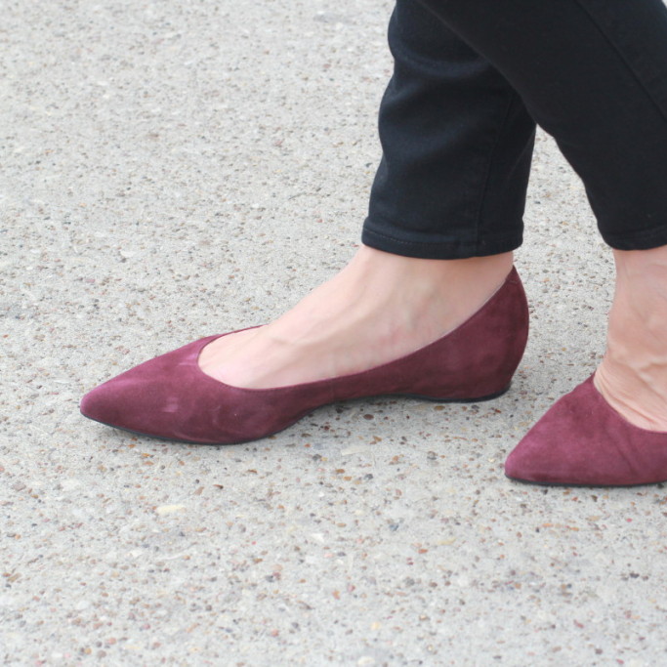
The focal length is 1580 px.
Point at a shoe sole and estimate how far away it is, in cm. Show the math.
Location: (311, 411)
Endpoints: (83, 414), (509, 387)
Apparent span = √((509 - 83)² + (414 - 387)²) = 427 px
True span ≈ 25.8 cm
Distance = focal length · true span / apparent span = 1580 · 25.8 / 427 = 95.5 cm
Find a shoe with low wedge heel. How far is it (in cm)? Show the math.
Location: (275, 410)
Endpoints: (86, 416), (524, 347)
Apparent span = √((524 - 86)² + (416 - 347)²) = 443 px
True span ≈ 25.5 cm
Distance = focal length · true span / apparent span = 1580 · 25.5 / 443 = 90.9 cm
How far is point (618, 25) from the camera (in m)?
0.74
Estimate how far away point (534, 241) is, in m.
1.16
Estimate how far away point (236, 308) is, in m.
1.04
